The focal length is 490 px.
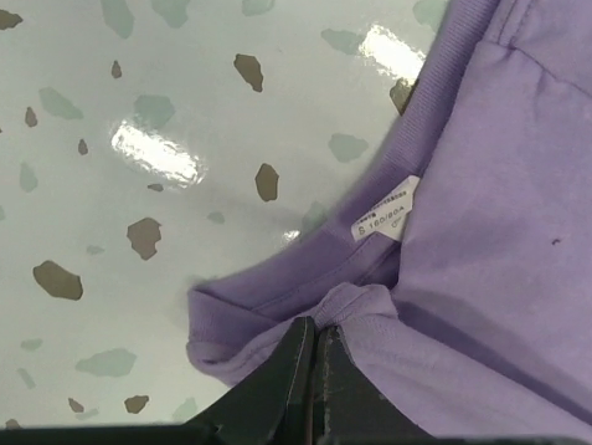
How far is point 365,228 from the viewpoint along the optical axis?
174 mm

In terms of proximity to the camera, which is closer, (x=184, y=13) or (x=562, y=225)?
(x=184, y=13)

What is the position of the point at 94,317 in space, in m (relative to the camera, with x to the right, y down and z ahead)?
(-0.080, 0.038, 0.199)

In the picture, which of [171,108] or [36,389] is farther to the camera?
[36,389]

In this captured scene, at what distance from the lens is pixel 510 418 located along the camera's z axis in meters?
0.190

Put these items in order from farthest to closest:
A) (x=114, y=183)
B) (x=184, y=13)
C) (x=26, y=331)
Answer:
(x=26, y=331), (x=114, y=183), (x=184, y=13)

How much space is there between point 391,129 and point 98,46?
9.8cm

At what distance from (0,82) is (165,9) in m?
0.059

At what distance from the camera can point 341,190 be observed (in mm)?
178

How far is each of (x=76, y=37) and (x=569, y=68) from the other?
0.159 metres

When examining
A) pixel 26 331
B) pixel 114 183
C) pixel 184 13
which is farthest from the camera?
pixel 26 331

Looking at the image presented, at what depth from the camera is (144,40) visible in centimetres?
16.0

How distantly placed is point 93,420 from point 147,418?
23 mm

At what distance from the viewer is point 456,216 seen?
0.173m

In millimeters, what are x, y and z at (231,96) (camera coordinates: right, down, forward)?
(-21, -42, 166)

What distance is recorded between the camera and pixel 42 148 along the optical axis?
0.173 meters

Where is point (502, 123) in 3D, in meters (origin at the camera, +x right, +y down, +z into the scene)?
(0.070, -0.034, 0.160)

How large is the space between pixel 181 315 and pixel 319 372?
113mm

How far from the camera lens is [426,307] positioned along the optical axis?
7.38 inches

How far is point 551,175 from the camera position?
0.170m

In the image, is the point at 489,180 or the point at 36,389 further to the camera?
the point at 36,389

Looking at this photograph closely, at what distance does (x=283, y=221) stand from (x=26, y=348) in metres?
0.119

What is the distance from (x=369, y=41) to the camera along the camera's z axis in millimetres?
158
